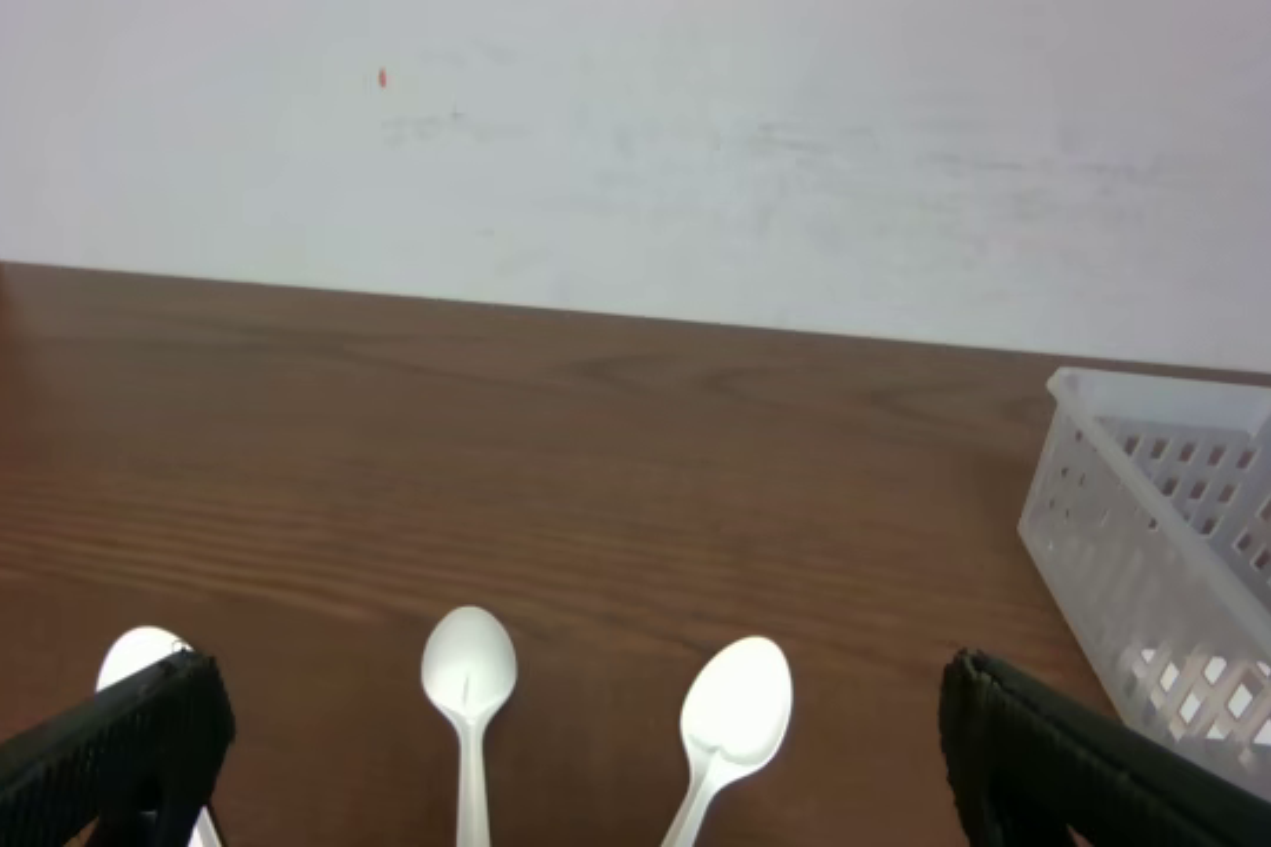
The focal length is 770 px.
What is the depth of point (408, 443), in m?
0.442
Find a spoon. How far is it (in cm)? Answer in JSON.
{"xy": [735, 718], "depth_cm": 27.8}
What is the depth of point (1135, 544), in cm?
29.2
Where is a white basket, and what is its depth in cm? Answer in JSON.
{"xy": [1178, 438], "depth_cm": 36.6}
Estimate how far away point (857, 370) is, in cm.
55.8
